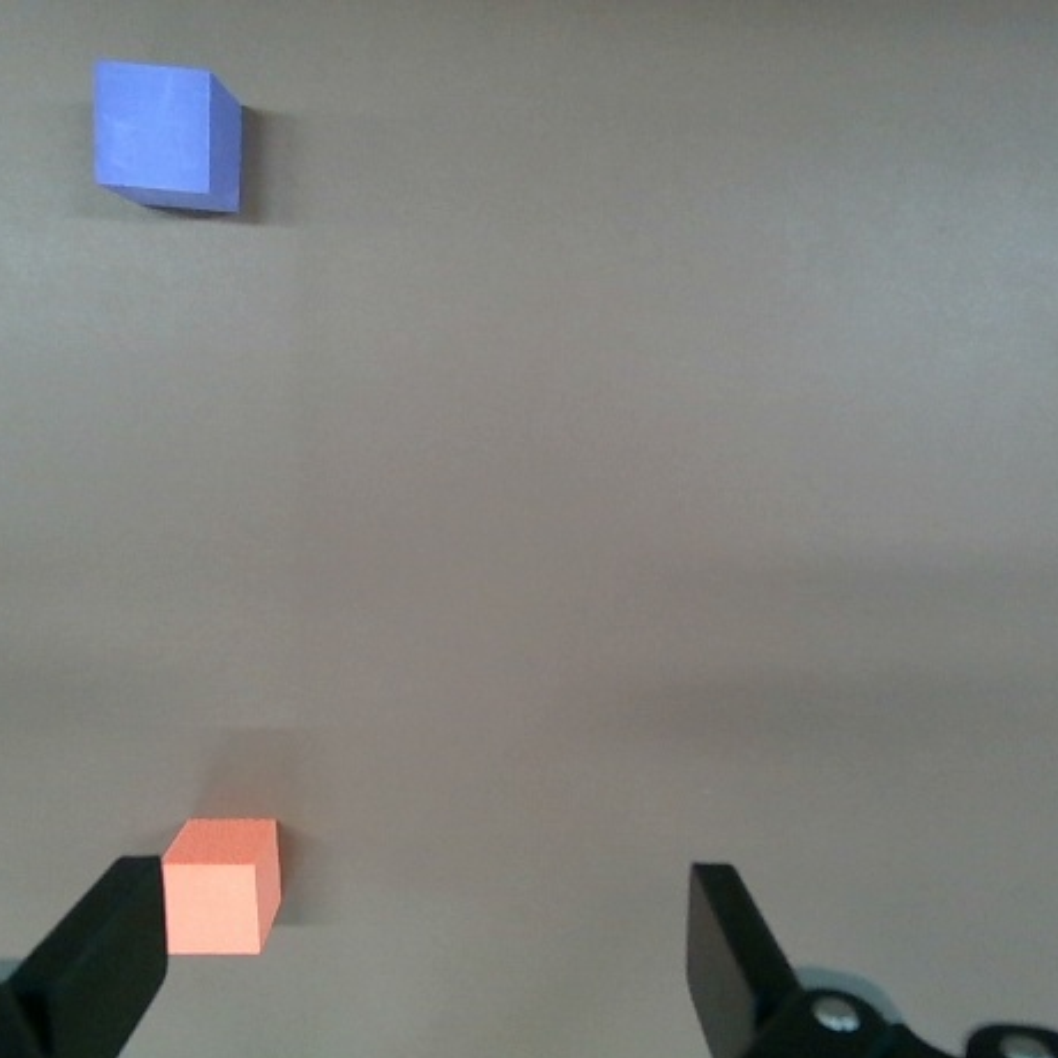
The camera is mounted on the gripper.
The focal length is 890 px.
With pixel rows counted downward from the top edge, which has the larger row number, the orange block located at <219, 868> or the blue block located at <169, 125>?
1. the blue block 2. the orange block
2
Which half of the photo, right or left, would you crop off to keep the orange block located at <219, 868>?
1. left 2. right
2
